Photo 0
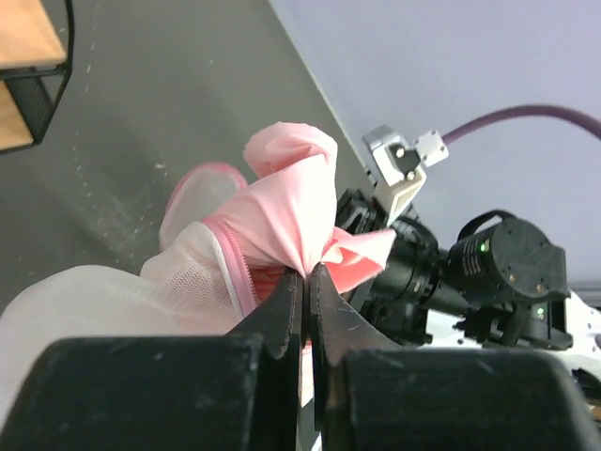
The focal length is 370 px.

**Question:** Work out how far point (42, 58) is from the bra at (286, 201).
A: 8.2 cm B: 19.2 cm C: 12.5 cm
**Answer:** B

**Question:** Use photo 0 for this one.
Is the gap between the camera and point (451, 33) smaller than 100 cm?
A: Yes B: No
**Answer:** A

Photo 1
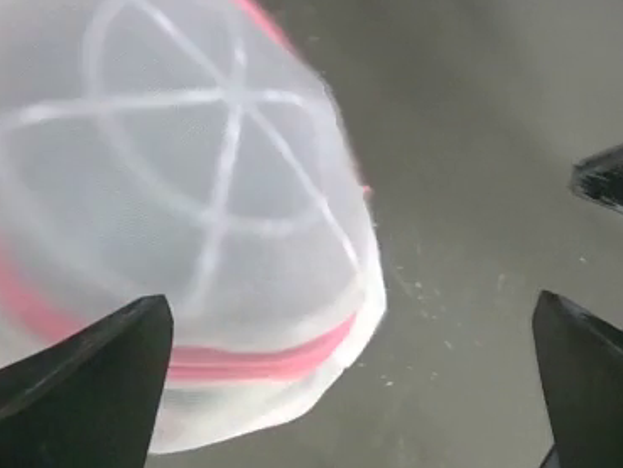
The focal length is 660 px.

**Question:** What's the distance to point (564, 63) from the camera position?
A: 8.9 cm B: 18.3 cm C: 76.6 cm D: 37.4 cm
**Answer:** D

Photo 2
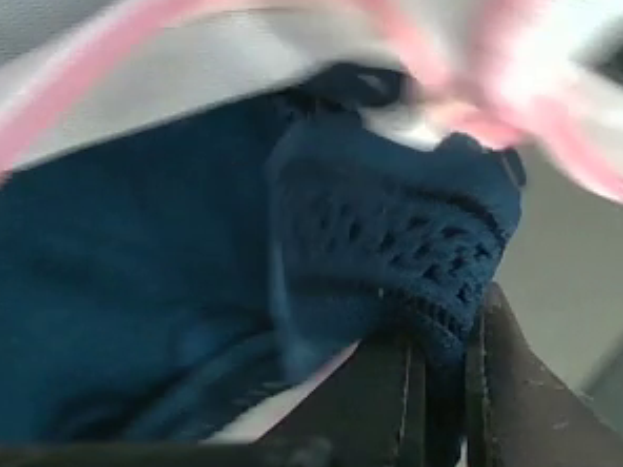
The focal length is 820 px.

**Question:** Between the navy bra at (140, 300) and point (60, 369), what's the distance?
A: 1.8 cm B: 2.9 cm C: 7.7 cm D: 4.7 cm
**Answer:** B

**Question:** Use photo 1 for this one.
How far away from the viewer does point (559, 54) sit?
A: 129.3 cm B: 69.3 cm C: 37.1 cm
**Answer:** C

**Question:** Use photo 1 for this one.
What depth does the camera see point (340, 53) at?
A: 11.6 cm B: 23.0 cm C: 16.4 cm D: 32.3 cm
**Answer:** D

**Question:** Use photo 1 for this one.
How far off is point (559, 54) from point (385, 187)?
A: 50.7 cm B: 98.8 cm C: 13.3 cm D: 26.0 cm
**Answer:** C

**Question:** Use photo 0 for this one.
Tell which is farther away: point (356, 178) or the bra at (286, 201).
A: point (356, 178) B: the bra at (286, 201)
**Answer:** A

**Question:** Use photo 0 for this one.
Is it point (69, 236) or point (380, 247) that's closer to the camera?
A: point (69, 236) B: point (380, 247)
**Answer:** B

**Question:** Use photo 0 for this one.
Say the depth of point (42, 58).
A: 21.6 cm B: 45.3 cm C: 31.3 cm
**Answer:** A

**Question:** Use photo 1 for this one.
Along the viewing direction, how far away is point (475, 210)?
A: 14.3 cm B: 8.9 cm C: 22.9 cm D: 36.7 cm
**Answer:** D

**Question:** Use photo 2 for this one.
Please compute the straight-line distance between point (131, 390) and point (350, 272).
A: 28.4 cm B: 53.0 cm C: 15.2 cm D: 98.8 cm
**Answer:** C

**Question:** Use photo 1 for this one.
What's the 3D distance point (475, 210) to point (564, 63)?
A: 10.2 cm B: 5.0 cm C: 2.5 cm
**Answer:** A

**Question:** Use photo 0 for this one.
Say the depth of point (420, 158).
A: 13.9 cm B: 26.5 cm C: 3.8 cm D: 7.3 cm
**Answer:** B

